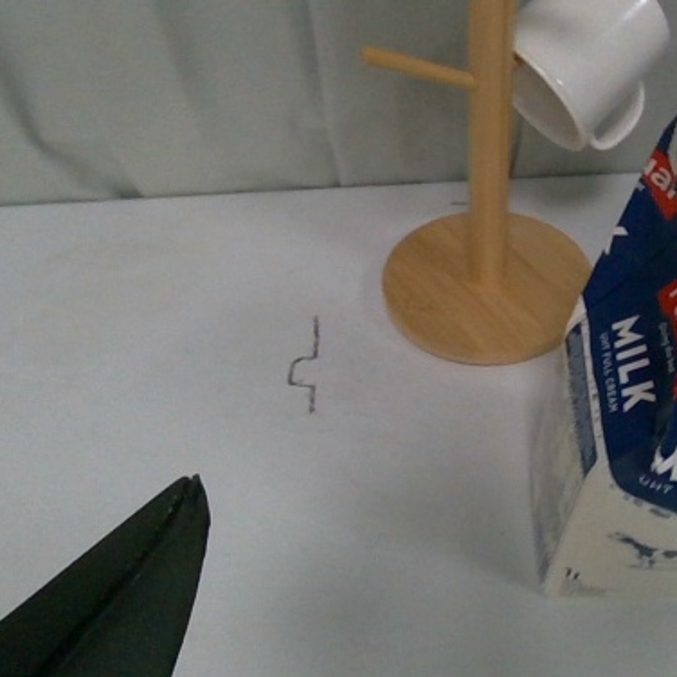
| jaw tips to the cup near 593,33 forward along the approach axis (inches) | 10.6 |
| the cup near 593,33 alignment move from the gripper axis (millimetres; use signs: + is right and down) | (68, -25) |
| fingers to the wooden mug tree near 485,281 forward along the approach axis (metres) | 0.297 |
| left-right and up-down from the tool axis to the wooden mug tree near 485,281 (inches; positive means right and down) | (1.1, 4.4) |
